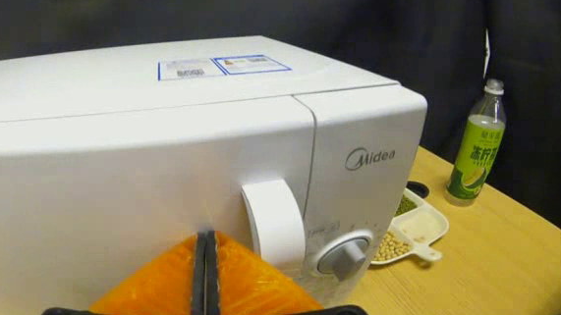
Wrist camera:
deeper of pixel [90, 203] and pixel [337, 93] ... Pixel [337, 93]
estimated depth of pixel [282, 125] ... 12.3 cm
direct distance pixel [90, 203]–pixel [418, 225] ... 38.4 cm
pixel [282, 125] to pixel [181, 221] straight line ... 6.5 cm
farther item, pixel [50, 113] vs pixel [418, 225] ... Pixel [418, 225]
